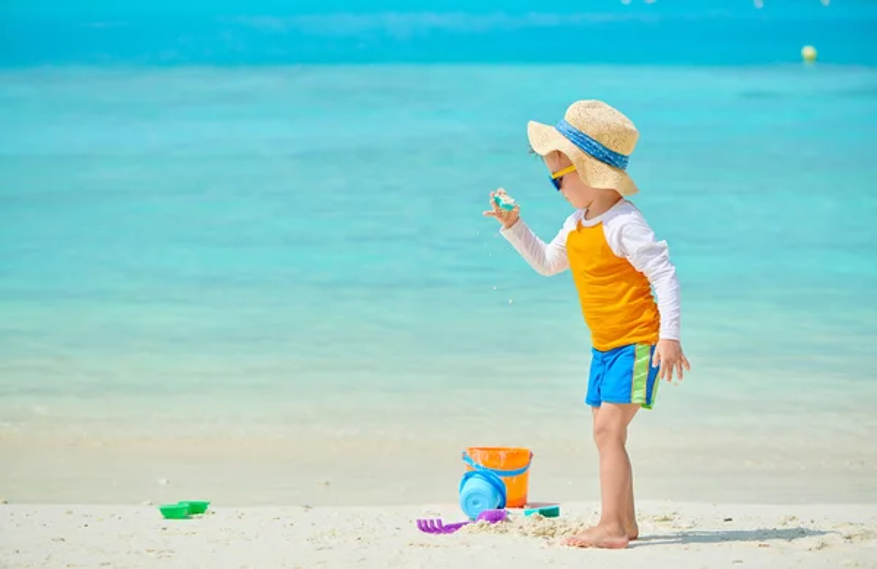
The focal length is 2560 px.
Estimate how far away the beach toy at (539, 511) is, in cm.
776.5
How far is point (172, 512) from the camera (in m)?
7.641
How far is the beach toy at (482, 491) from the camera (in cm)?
771.7
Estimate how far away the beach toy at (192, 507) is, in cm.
778.6
